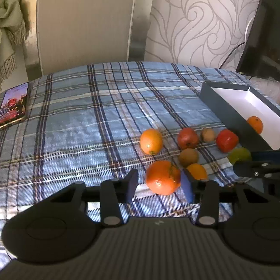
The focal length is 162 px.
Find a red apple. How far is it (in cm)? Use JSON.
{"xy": [187, 138], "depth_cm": 21.6}
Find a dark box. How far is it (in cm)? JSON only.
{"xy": [220, 103], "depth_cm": 29.0}
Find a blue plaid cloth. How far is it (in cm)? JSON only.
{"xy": [74, 121], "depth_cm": 23.4}
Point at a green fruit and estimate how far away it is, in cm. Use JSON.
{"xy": [239, 154], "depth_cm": 18.1}
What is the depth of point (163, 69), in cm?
41.1
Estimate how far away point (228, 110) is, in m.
0.273
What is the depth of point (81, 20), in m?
0.326
